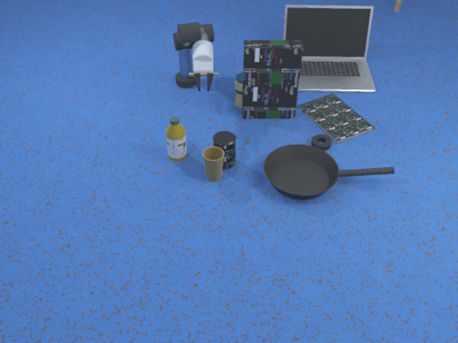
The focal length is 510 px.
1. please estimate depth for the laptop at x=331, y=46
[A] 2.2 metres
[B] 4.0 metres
A
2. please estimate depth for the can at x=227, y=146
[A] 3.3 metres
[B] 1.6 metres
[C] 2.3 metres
B
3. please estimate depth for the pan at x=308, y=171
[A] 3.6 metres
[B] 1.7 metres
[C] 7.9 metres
B
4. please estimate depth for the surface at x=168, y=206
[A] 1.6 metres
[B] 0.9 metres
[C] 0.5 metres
A
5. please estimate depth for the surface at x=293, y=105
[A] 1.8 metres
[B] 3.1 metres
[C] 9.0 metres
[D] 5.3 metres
A
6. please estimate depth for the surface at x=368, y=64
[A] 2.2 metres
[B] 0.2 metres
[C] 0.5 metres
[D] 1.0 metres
A
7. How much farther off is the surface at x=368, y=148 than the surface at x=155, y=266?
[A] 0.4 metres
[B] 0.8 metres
A
